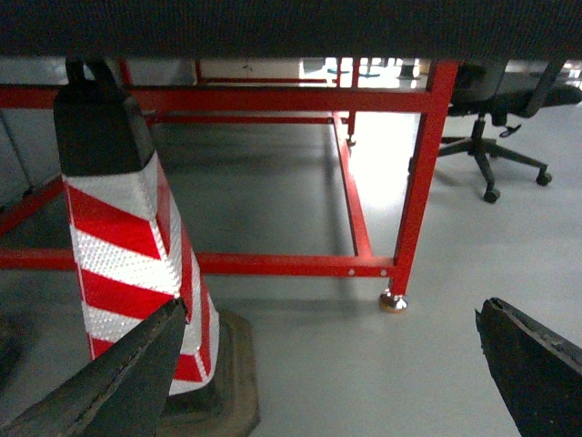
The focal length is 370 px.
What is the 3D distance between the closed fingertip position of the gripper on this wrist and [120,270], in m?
0.530

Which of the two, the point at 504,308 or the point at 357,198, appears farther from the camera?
the point at 357,198

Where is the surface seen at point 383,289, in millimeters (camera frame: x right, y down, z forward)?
(252, 182, 1067)

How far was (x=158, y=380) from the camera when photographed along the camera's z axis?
3.43 inches

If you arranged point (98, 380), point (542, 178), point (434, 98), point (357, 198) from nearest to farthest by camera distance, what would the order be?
point (98, 380) → point (434, 98) → point (357, 198) → point (542, 178)

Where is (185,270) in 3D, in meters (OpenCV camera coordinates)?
(-0.195, 0.076, 0.634)

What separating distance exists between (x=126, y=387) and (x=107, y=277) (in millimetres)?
541

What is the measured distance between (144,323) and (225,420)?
71.5 cm

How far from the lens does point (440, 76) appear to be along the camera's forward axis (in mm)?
662

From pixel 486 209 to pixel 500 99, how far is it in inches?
17.18

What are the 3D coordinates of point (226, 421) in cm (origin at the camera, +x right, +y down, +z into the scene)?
(-13.6, 37.7, 70.0)

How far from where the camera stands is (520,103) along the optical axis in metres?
1.426

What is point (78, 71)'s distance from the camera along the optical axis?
0.491m

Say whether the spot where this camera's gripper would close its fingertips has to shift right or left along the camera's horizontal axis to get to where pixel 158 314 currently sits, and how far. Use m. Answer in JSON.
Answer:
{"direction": "left", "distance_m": 0.044}

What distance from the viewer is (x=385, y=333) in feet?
3.044

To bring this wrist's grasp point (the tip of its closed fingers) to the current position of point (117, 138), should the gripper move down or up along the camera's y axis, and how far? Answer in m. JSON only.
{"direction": "up", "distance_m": 0.141}

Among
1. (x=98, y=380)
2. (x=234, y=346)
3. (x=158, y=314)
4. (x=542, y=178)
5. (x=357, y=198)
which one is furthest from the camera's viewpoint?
(x=542, y=178)

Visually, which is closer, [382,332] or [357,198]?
[382,332]

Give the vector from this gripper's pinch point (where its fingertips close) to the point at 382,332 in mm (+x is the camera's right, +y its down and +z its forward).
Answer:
(209, 248, 829)

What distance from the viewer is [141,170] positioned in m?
0.509

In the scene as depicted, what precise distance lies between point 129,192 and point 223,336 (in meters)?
0.461

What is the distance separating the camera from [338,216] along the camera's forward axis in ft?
4.684

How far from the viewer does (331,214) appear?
1435 millimetres

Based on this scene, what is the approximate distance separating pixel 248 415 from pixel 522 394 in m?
0.729

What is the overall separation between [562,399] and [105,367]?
9.1cm

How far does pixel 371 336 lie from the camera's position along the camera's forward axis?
0.922 m

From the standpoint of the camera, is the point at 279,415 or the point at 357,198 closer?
the point at 279,415
